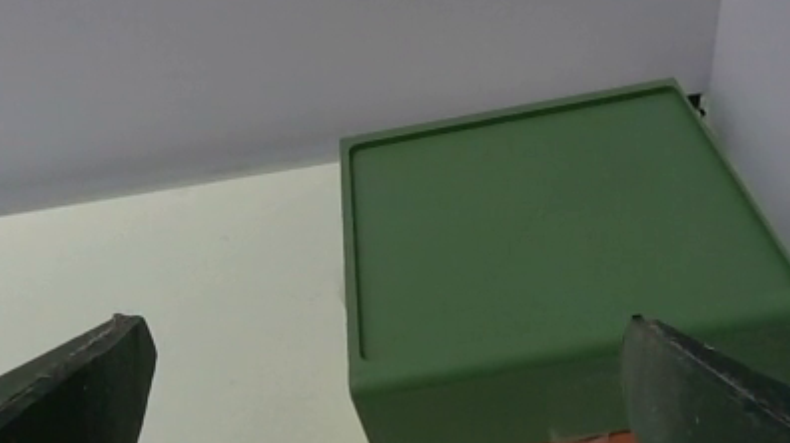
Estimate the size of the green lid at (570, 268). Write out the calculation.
Physical size ≈ 19.0 cm
Edge pixels: (349, 309), (771, 232)
Apparent size = √((771 - 349)² + (309 - 232)²) = 429 px
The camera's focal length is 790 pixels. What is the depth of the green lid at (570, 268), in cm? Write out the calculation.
Distance = focal length × physical size / apparent size = 790 × 19.0 / 429 = 35.0 cm
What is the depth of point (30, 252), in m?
0.788
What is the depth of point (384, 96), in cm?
81.5
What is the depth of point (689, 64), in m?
0.797
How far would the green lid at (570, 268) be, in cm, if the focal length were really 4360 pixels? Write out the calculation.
Distance = focal length × physical size / apparent size = 4360 × 19.0 / 429 = 193.1 cm
